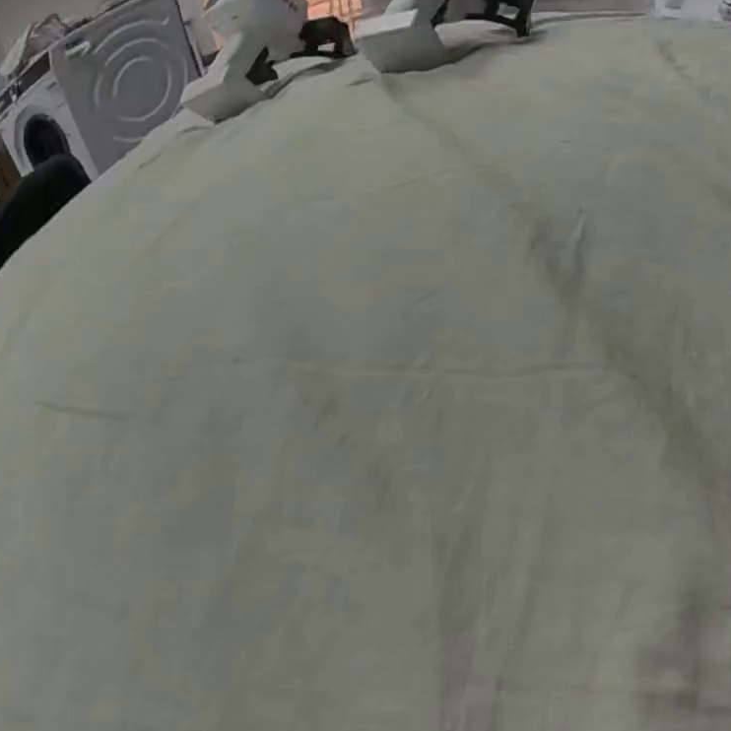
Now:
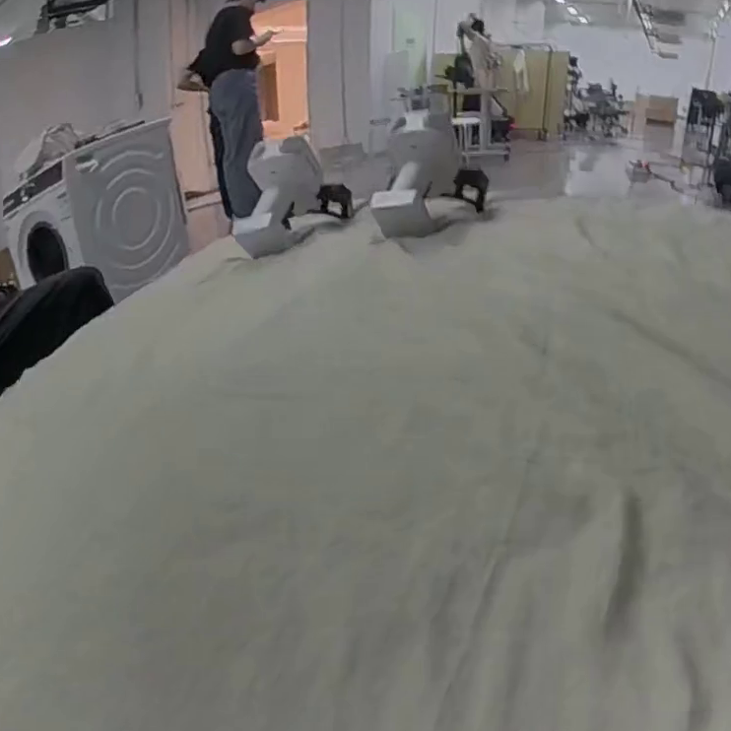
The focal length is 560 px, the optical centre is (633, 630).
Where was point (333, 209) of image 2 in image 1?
[324, 49]
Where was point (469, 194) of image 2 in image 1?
[506, 14]
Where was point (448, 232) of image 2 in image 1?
[469, 62]
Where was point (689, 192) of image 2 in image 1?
out of view
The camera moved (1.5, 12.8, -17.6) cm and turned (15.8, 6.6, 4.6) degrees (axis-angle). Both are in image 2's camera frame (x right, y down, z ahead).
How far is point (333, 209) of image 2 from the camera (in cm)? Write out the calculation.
In image 1: (324, 49)
Lens distortion: too large to triangulate
Depth ~ 63.7 cm
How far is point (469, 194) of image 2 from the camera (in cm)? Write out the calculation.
In image 1: (506, 14)
Lens distortion: too large to triangulate
Depth ~ 67.1 cm
